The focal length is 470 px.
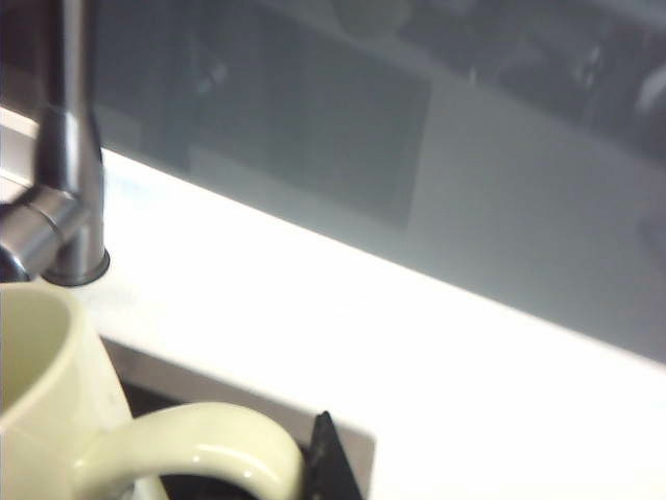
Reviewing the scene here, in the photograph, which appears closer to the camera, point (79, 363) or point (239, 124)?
point (79, 363)

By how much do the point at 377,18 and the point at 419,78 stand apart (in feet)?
0.142

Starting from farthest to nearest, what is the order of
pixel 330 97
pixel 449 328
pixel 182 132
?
pixel 449 328
pixel 182 132
pixel 330 97

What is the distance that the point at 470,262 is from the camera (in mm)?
380

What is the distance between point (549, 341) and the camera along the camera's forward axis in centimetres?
38.8

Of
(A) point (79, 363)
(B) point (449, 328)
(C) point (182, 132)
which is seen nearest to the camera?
(A) point (79, 363)

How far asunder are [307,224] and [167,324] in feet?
0.427

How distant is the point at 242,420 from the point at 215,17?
10.92 inches

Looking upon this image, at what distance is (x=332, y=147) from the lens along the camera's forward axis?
336 millimetres

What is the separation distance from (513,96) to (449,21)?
60 millimetres

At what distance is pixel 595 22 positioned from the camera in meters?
0.256

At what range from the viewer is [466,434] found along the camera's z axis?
36.3cm

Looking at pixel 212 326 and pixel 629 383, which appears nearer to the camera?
pixel 212 326

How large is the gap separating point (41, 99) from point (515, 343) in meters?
0.374

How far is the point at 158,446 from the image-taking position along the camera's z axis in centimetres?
7.9

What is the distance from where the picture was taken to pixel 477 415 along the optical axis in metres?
0.378

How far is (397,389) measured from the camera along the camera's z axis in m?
0.372

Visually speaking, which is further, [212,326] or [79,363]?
[212,326]

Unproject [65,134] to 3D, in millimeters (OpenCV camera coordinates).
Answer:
(-151, -65, 271)

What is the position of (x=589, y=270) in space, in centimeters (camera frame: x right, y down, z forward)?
(19.6, 1.6, 36.3)

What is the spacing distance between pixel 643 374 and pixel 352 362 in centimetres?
24.5

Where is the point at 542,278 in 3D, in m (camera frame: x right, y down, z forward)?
(0.166, 0.022, 0.377)

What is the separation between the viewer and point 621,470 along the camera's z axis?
1.253 ft
